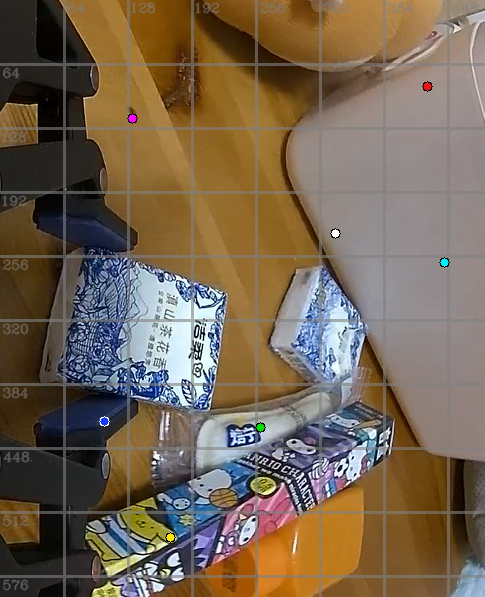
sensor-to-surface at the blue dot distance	11.4 cm
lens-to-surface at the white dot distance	24.9 cm
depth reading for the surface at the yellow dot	14.3 cm
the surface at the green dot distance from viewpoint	19.9 cm
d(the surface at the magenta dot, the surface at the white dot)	12.1 cm
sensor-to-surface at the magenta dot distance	18.8 cm
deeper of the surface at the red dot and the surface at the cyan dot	the surface at the cyan dot
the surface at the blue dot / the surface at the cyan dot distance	17.4 cm
